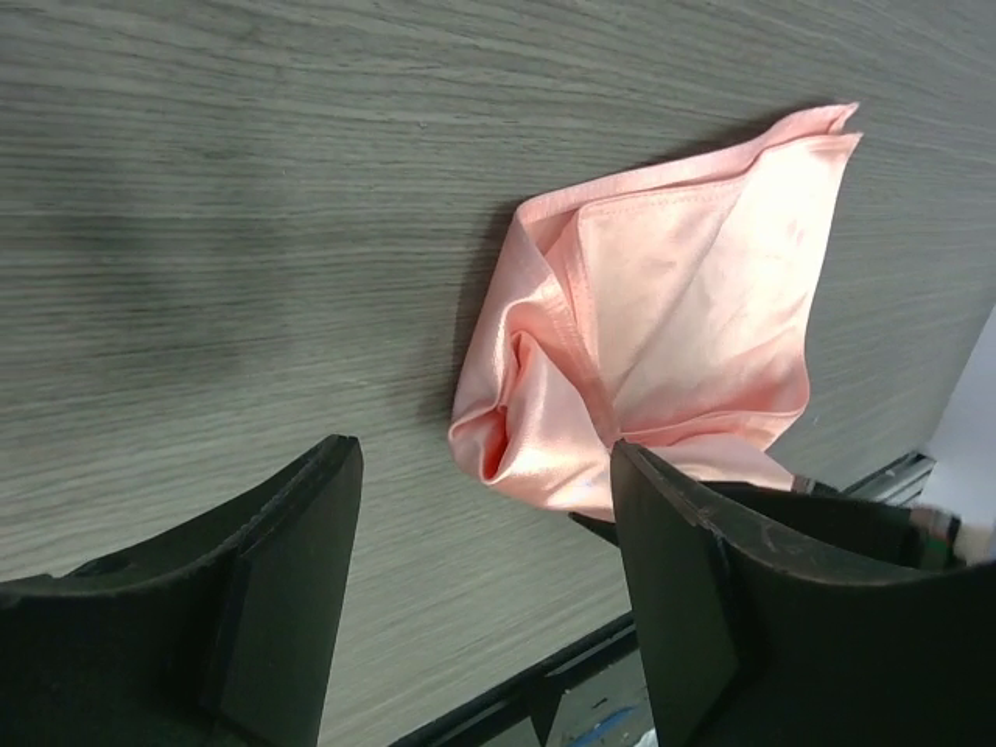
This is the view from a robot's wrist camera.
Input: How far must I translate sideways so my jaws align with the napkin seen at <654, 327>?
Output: Right: 7.3 cm.
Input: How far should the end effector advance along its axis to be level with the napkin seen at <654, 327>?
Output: 10.9 cm.
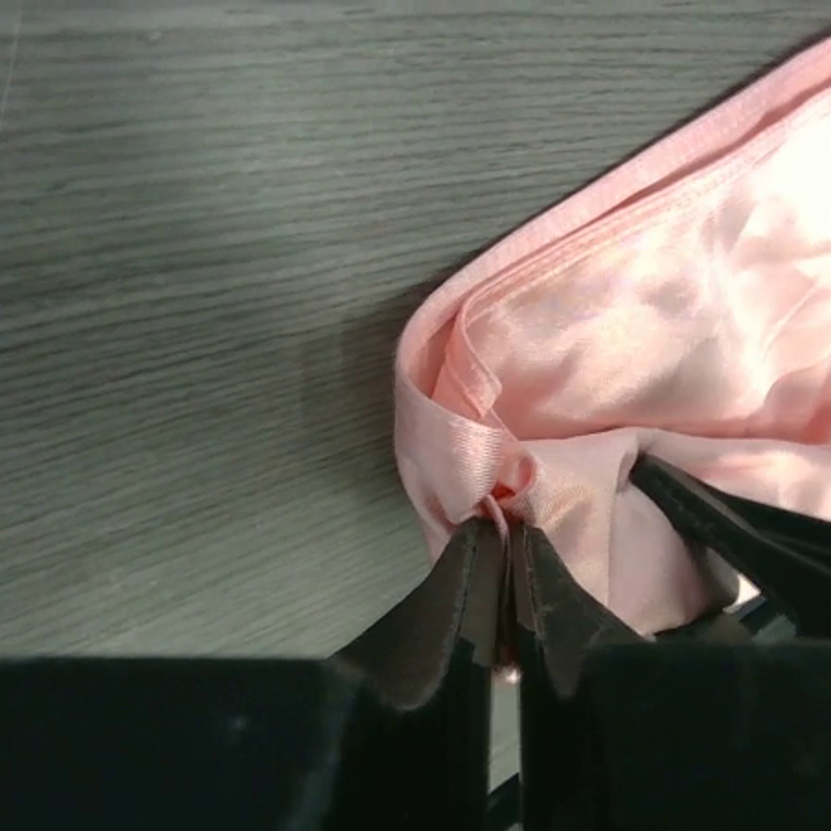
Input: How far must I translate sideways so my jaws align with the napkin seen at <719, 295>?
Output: Right: 6.1 cm.
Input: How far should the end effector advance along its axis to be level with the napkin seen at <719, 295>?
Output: 8.2 cm.
